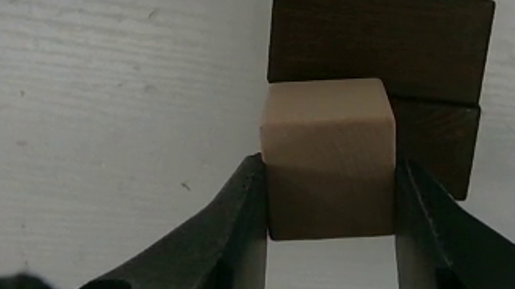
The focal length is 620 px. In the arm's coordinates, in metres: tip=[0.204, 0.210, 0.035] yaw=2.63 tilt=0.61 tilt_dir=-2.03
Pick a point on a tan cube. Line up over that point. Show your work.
Tan cube: at (325, 131)
Where the gripper would land: (338, 160)
Error right in the picture ≈ -0.003 m
Error up in the picture ≈ 0.009 m
Picture right, in the arm's axes = (cos(yaw), sin(yaw)) = (cos(2.63), sin(2.63)) = (-0.872, 0.490)
Picture up, in the arm's axes = (-sin(yaw), cos(yaw)) = (-0.490, -0.872)
Move = error right × picture right + error up × picture up = -0.003 × (-0.872, 0.490) + 0.009 × (-0.490, -0.872) = (-0.002, -0.009) m
New position = tip + move = (0.204, 0.210) + (-0.002, -0.009) = (0.202, 0.201) m
Length of the move = √((-0.002)² + (-0.009)²) = 0.009 m
Lined up before moving (within 0.02 m)? 0.009 < 0.02, so yes
